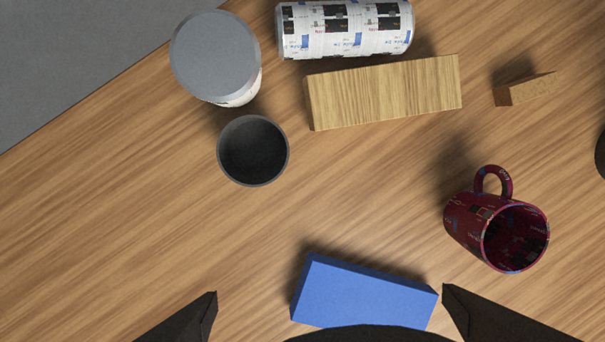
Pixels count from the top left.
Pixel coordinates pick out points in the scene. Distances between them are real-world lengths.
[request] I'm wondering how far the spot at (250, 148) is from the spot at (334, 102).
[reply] 0.10 m
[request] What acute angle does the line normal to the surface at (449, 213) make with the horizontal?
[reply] 6°
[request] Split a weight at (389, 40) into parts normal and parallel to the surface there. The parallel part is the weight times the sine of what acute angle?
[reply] 39°
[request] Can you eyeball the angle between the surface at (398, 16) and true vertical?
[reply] 82°
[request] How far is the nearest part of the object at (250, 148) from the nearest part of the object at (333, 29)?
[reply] 0.06 m
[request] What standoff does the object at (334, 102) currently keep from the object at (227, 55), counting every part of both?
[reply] 0.04 m
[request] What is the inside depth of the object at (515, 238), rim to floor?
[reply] 0.08 m
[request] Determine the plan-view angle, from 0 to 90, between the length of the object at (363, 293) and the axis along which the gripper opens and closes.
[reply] 21°
